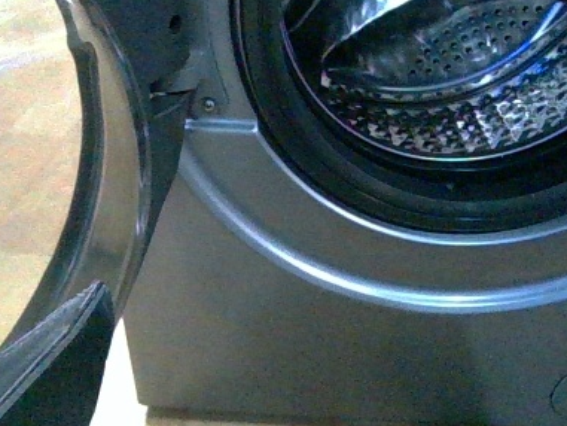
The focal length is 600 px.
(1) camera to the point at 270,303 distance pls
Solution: Depth: 564 millimetres.
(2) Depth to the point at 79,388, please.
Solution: 89 millimetres from the camera.
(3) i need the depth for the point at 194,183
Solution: Approximately 480 millimetres.
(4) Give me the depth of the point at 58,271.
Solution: About 353 millimetres.
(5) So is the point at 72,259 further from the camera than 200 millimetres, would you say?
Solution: Yes.
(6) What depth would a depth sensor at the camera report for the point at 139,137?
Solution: It's roughly 280 millimetres from the lens.
